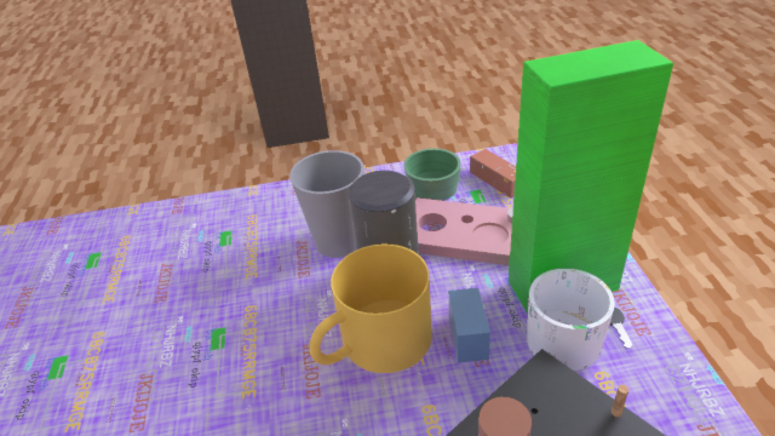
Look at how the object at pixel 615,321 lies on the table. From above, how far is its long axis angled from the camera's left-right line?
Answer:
85°
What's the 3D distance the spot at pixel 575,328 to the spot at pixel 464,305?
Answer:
106 millimetres
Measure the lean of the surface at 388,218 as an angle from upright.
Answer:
0°
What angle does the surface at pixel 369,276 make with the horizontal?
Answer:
90°
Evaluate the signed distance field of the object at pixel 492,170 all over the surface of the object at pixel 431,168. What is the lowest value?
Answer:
22 millimetres
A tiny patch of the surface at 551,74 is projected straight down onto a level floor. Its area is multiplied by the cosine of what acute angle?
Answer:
0°
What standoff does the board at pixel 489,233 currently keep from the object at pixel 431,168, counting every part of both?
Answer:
10 millimetres
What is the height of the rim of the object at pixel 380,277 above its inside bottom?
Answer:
78 millimetres
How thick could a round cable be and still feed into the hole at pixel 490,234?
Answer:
41 millimetres
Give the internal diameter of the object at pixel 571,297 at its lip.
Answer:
66 millimetres
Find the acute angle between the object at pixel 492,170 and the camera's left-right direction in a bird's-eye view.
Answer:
54°
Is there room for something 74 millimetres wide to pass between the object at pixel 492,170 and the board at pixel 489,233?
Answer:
no
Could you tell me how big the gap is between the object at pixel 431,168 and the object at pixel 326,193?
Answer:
83 millimetres
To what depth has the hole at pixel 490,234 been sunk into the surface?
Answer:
5 millimetres
